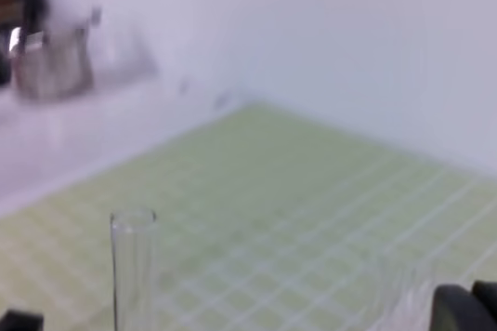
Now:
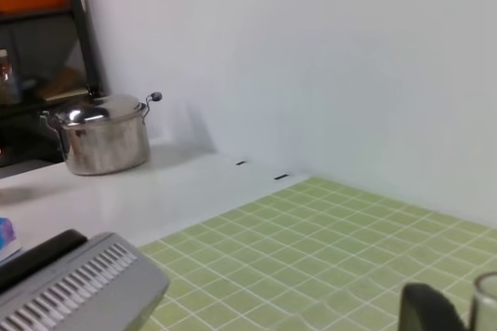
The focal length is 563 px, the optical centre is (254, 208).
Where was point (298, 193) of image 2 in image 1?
[234, 113]
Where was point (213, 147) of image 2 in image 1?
[155, 65]
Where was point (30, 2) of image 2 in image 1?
out of view
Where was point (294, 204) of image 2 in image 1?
[230, 124]
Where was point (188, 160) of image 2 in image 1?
[130, 83]
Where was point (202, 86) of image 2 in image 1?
[138, 5]
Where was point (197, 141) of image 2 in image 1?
[139, 62]
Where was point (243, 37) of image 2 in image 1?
out of view
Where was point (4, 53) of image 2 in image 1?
out of view
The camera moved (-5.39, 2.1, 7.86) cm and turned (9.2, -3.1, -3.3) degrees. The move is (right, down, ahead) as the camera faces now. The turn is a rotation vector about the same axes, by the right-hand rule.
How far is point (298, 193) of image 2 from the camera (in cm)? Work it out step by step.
Same point in image 1: (234, 113)
Lens distortion: small
Without the rotation = (234, 113) rotated by (-9.2, 3.1, 3.3) degrees = (267, 204)
Shift in x = 267 - 298 = -31 px
Pixels from centre = 267 - 254 = 13 px
Depth = (focal length × move right - pixels from centre × move ahead) / shift = (563 × (-5.39) - 13 × 7.86) / (-31) = (-3034.57 - 102.18) / (-31) = -3136.75 / (-31) = 101.2 cm
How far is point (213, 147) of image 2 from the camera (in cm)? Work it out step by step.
Same point in image 1: (155, 65)
Lens distortion: small
Without the rotation = (155, 65) rotated by (-9.2, 3.1, 3.3) degrees = (194, 155)
Shift in x = 194 - 213 = -19 px
Pixels from centre = 194 - 254 = -60 px
Depth = (focal length × move right - pixels from centre × move ahead) / shift = (563 × (-5.39) - (-60) × 7.86) / (-19) = (-3034.57 - (-471.6)) / (-19) = -2562.97 / (-19) = 134.9 cm
